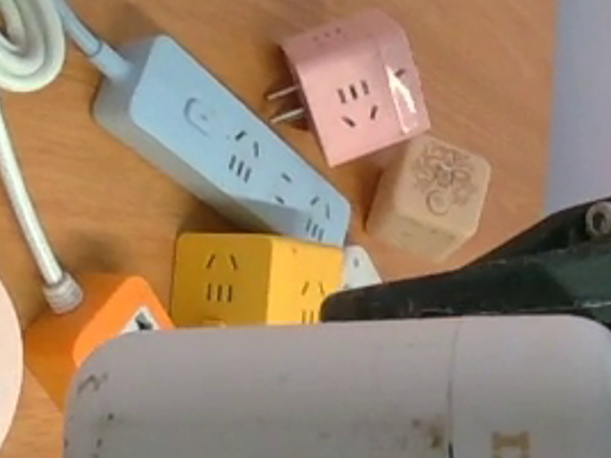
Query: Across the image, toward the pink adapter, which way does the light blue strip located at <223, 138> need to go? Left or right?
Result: right
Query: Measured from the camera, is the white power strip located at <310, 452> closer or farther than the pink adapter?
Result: closer
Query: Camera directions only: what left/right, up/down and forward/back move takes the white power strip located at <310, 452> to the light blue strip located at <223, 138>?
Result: left: 55 mm, then up: 53 mm, then forward: 338 mm
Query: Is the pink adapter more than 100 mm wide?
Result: no
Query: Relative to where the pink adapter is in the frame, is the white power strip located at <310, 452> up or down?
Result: down
